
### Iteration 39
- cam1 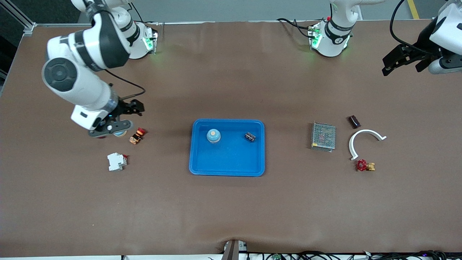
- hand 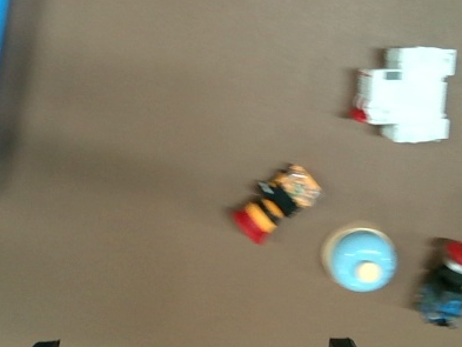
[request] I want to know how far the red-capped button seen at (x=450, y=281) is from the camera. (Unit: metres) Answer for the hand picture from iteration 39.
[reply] 0.424 m

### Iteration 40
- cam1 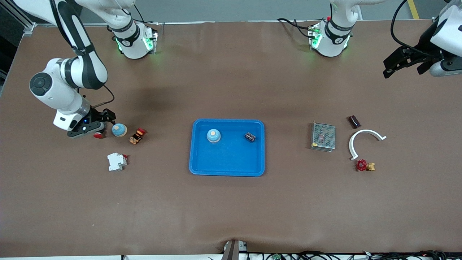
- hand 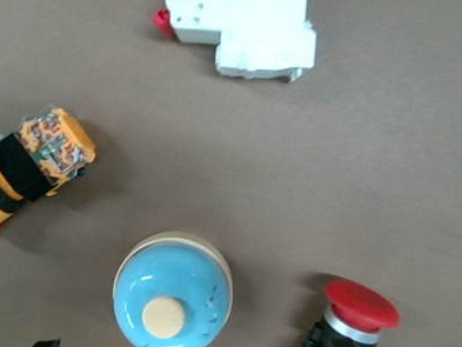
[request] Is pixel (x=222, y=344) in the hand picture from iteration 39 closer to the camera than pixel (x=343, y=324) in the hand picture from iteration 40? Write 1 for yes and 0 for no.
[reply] 0

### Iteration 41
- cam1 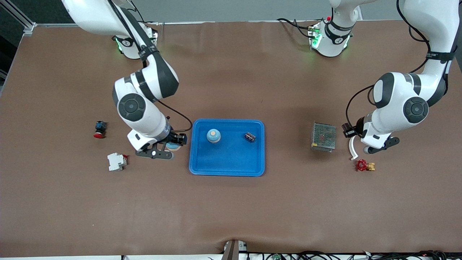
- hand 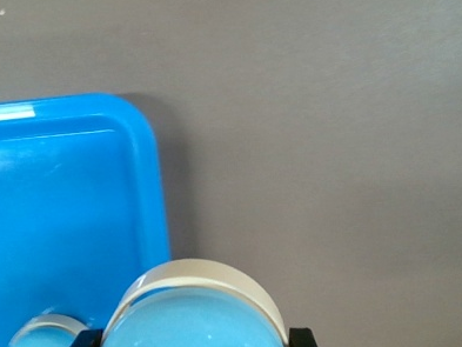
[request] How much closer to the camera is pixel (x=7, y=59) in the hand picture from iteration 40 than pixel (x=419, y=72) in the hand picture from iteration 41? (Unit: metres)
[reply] 0.067 m
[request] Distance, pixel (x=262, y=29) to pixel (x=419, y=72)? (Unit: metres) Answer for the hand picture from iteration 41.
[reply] 0.108 m
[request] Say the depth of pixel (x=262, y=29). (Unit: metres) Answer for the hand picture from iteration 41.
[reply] 0.302 m
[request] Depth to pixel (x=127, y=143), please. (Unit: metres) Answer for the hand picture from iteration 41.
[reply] 0.310 m
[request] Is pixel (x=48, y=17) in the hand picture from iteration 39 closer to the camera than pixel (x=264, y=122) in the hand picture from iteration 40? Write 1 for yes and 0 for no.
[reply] 0
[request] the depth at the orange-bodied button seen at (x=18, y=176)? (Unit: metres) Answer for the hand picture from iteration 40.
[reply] 0.215 m
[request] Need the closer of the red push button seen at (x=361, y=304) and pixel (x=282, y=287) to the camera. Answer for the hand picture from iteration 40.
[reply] the red push button seen at (x=361, y=304)
